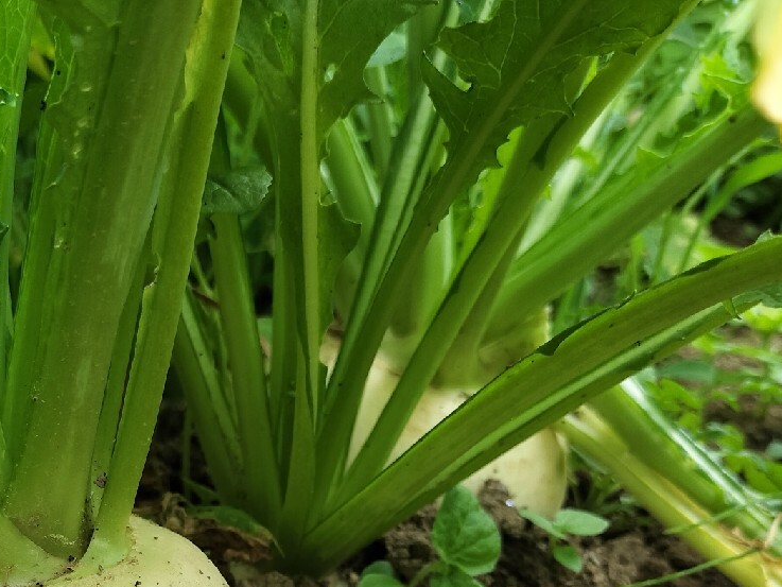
<question>Distance of the green stem @ column 245, row 370 from camera < 43 inches? True or false?</question>
<answer>true</answer>
<question>How far is the point at column 679, row 481 from where the picture was taken?</question>
<answer>21.9 inches</answer>
<question>Can you measure the green stem @ column 245, row 370 to the point at column 4, row 522?</question>
<answer>4.7 inches</answer>
<question>Estimate depth: the point at column 97, row 259.</question>
<answer>14.9 inches</answer>
<question>Compute the depth of the point at column 4, row 522 in camera coordinates.</question>
<answer>16.2 inches</answer>
<question>Based on this photo, what's the distance between the point at column 97, row 259 and the point at column 312, row 15?</question>
<answer>3.8 inches</answer>
<question>Estimate how far from the lens the point at column 312, row 15 is.</question>
<answer>16.8 inches</answer>
